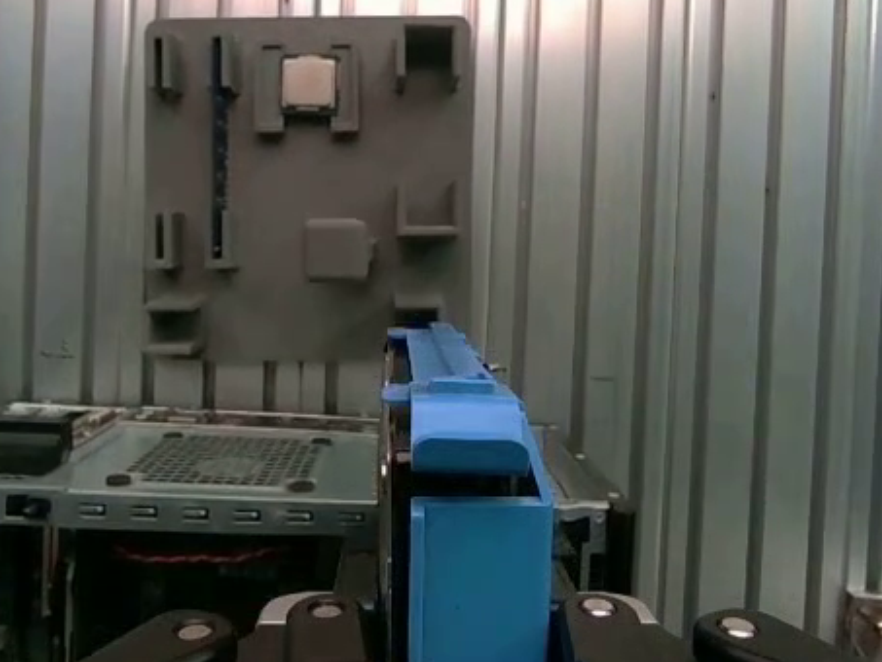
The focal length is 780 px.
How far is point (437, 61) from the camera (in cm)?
48.8
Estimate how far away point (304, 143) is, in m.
0.492
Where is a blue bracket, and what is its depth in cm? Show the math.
Pixel: (477, 561)
Edges: (412, 509), (549, 496)
Size in pixels = √((549 - 412)² + (509 - 496)²) = 138 px
True size ≈ 2.1 cm
Depth = focal length · true size / size in pixels = 780 · 2.1 / 138 = 11.9 cm
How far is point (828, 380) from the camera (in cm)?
49.9
